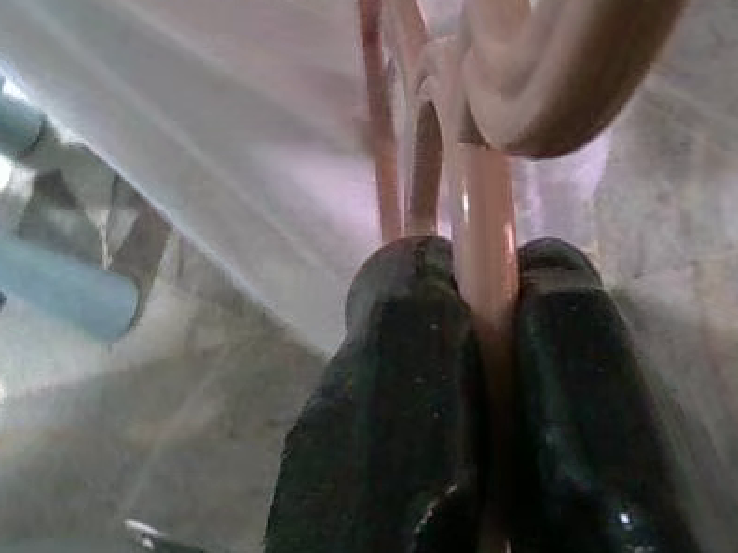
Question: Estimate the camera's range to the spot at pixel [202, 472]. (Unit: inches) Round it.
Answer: 34

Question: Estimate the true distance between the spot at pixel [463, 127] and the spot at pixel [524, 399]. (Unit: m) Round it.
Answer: 0.03

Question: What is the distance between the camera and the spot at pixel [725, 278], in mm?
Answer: 696

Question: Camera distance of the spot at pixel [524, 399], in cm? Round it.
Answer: 7

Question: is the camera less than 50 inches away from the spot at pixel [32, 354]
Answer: Yes.

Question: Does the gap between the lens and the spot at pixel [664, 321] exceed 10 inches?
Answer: Yes.

